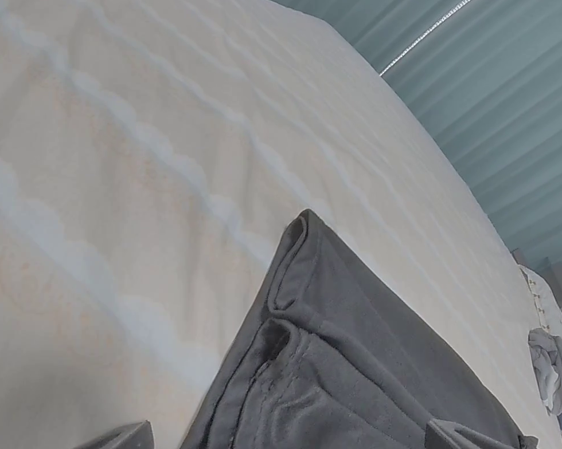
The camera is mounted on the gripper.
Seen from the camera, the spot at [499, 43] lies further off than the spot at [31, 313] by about 104.3 cm.
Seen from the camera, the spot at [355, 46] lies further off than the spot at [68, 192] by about 128.1 cm.
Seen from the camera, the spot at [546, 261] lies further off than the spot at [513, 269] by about 51.6 cm.
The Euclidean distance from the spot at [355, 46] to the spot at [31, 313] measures 166.6 cm.
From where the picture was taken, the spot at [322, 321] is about 15.0 cm away.
